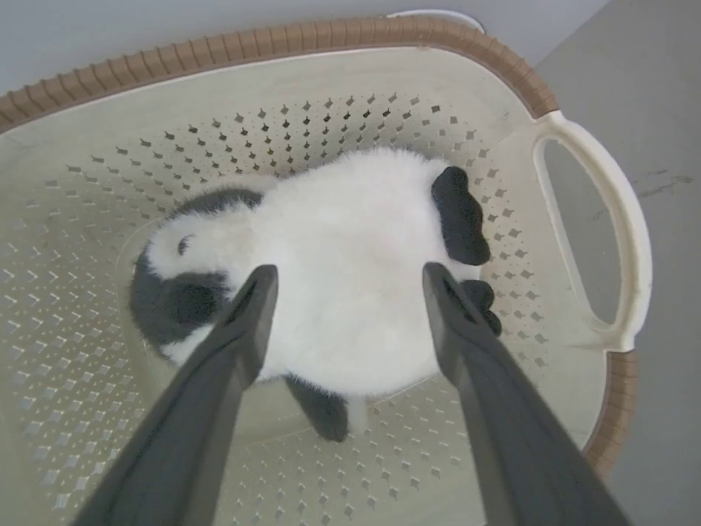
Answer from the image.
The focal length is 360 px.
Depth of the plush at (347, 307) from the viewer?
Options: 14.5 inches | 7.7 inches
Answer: 7.7 inches
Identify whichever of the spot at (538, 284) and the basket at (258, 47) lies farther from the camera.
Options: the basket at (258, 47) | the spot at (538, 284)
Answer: the spot at (538, 284)
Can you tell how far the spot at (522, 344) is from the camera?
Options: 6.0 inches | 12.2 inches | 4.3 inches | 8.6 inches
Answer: 8.6 inches
